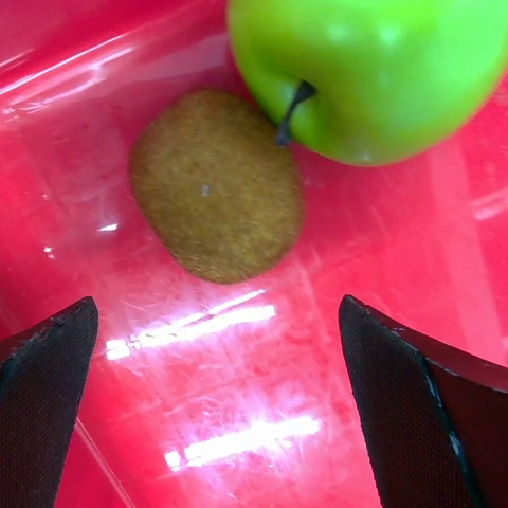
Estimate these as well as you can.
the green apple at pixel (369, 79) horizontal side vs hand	right
